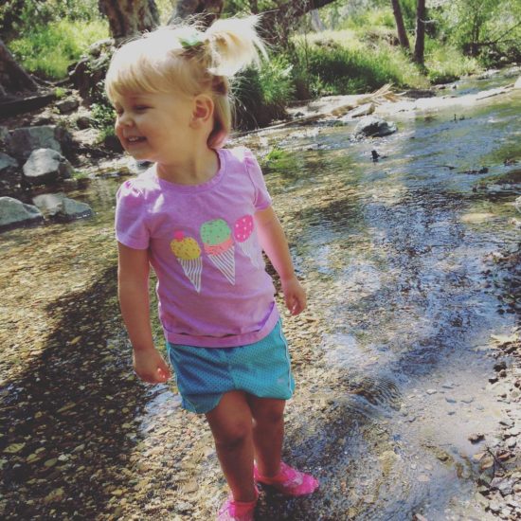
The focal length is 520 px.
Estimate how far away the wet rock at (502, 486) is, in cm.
152.0
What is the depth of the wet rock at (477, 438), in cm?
171.9
